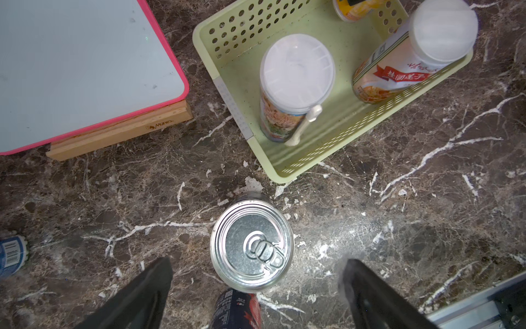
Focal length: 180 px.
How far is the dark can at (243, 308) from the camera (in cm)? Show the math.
Actual size ≈ 6.5 cm
Edge pixels: (215, 308), (260, 308)
Size in pixels = 260 - 215 = 45 px
Depth = focal length · actual size / size in pixels = 180 · 6.5 / 45 = 26.0 cm
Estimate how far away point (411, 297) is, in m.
0.293
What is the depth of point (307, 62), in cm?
15.7
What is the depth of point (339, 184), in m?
0.300
